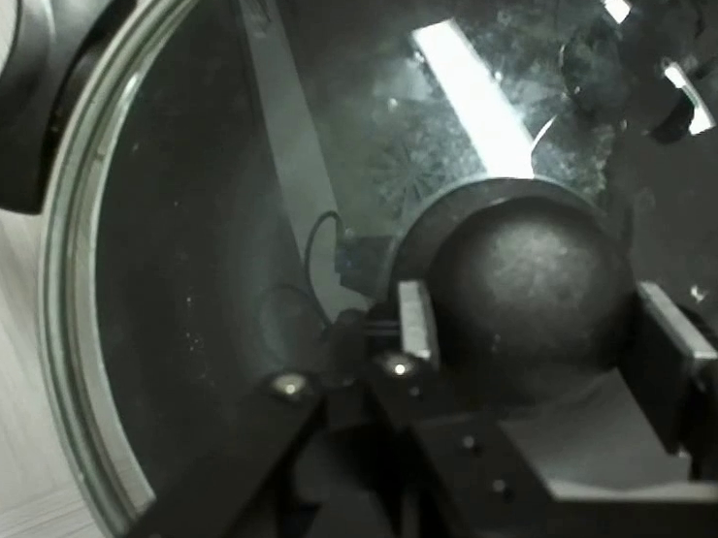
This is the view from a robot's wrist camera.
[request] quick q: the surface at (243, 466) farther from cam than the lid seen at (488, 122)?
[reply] No.
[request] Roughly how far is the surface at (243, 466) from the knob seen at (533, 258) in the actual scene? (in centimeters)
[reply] Somewhere around 7.9 centimeters.
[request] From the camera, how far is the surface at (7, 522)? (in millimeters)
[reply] Roughly 336 millimeters from the viewpoint.
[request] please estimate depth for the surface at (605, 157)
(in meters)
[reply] Close to 0.201 meters.
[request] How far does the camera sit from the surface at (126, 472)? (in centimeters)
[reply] 20.8 centimeters, roughly.
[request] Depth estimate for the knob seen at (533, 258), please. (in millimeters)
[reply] Its depth is about 151 millimeters.
